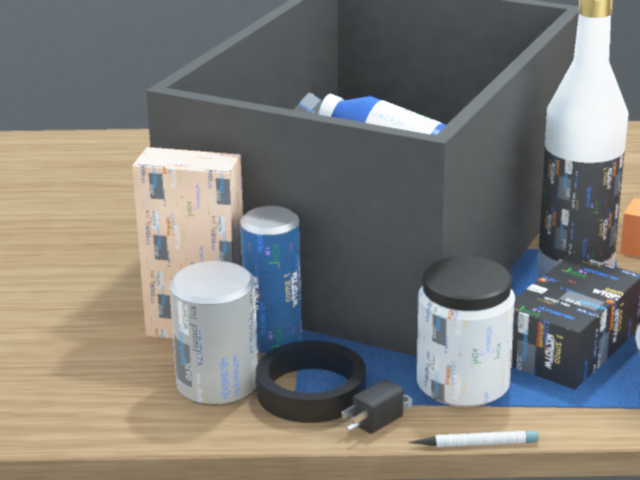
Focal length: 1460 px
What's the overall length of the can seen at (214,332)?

about 13 centimeters

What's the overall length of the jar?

about 13 centimeters

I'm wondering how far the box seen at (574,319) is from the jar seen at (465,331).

about 12 centimeters

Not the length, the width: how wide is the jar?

about 8 centimeters

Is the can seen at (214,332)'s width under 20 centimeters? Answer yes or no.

yes

